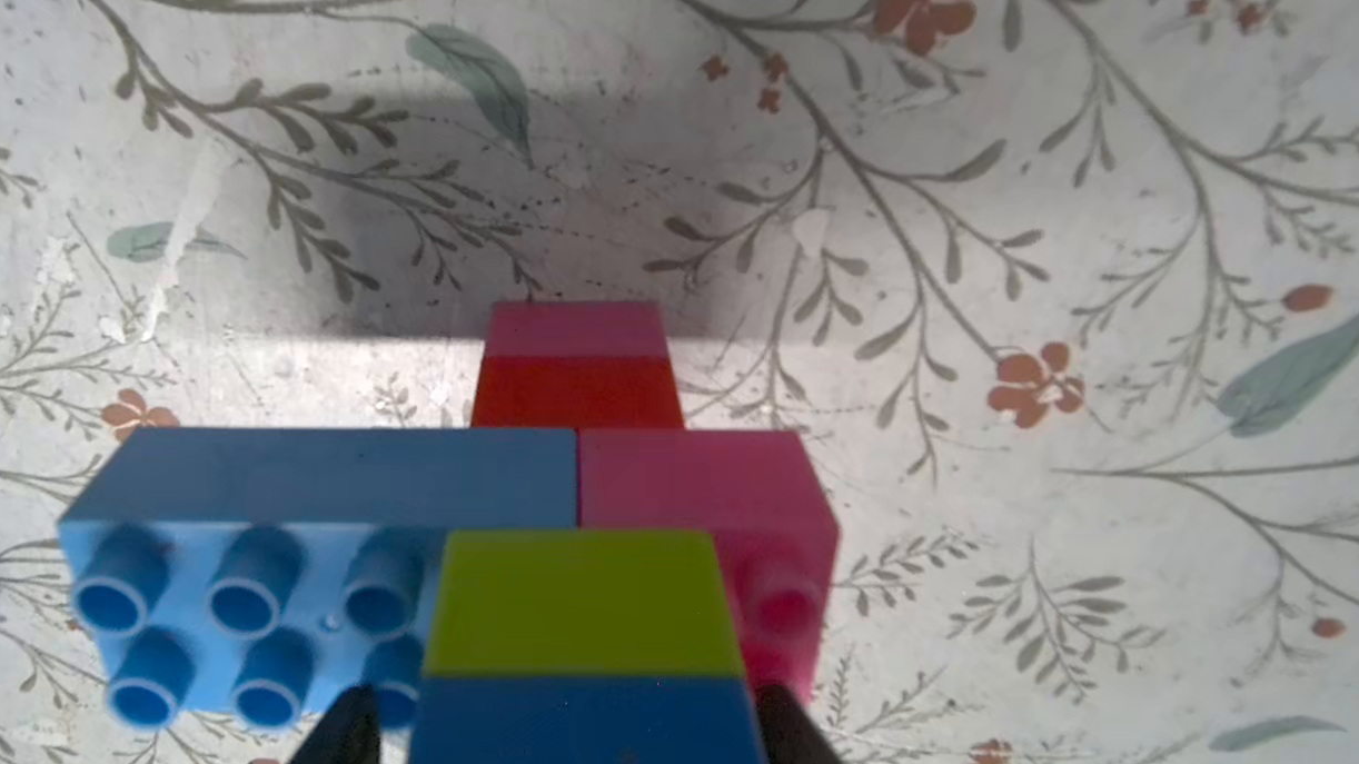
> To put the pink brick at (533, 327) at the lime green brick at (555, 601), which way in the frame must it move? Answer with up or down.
down
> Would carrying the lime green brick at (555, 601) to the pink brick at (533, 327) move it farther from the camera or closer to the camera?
farther
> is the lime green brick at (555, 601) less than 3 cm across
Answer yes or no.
yes
